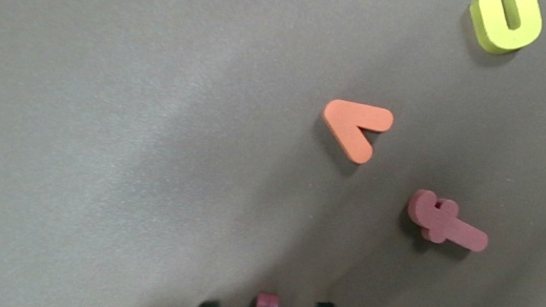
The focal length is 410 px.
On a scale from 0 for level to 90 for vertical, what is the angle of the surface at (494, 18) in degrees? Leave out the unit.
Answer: 2
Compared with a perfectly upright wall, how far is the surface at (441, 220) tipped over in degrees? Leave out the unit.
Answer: 89
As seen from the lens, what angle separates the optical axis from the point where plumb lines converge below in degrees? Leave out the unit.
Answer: 2
